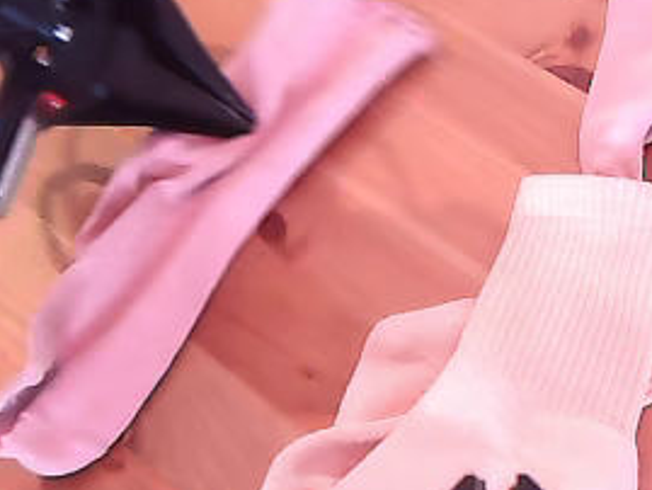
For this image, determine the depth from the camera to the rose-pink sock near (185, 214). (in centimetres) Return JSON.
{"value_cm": 45.7}
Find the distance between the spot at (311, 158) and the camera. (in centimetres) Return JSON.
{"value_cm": 46.2}
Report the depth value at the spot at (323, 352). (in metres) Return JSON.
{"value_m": 0.411}
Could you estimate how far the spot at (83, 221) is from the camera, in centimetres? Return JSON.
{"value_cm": 46.8}
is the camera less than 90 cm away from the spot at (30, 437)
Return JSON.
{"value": true}
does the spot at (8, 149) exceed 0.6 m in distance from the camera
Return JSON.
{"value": false}
